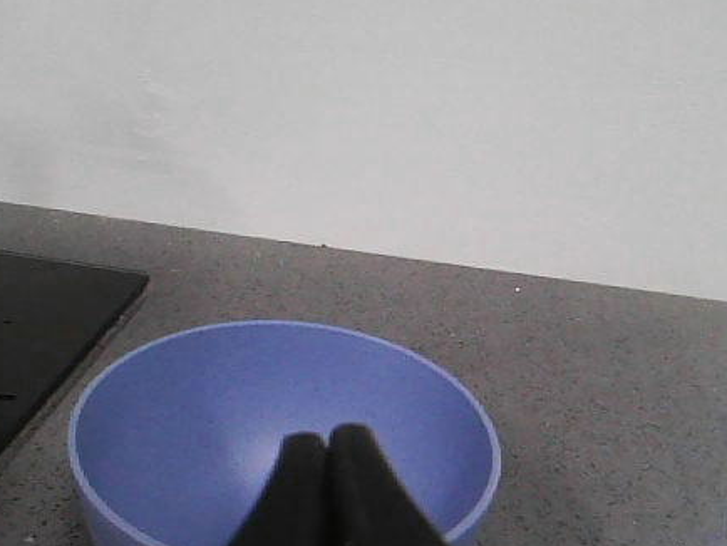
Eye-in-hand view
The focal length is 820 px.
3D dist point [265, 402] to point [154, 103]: 13 inches
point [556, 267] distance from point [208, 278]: 11 inches
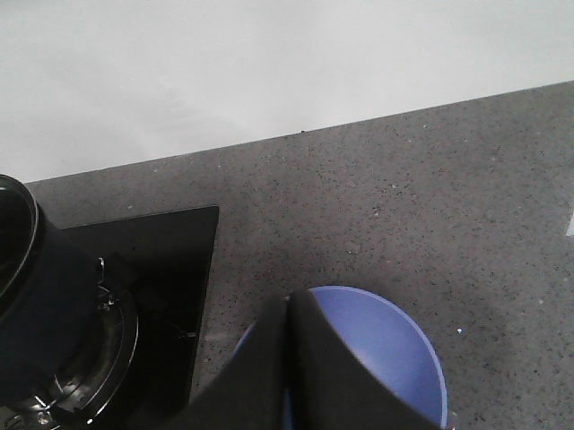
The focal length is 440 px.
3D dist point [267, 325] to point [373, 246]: 14 inches
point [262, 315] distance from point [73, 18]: 19 inches
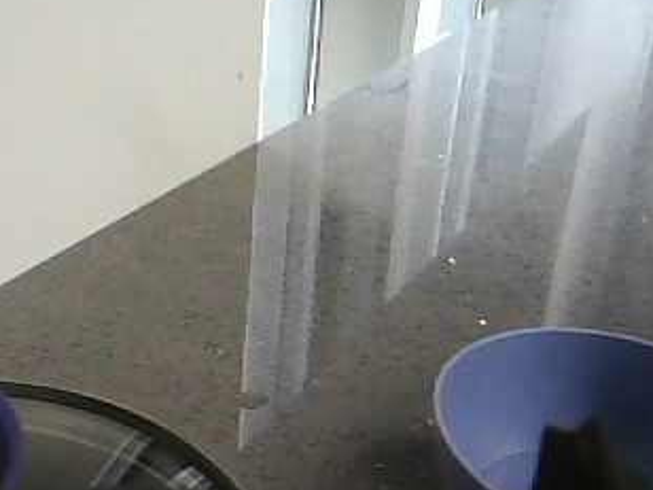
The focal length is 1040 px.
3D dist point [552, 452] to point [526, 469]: 16 inches
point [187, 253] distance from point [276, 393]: 6 inches
